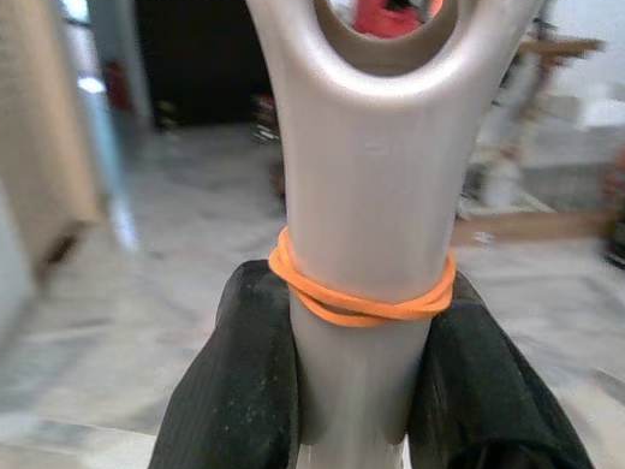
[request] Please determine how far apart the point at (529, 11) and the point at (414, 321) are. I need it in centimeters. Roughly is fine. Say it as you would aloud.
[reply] five centimetres
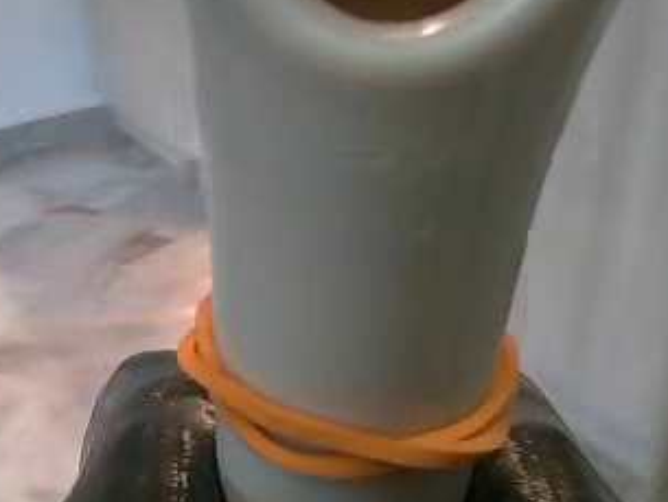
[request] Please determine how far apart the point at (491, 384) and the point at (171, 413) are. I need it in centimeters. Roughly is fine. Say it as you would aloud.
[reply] three centimetres
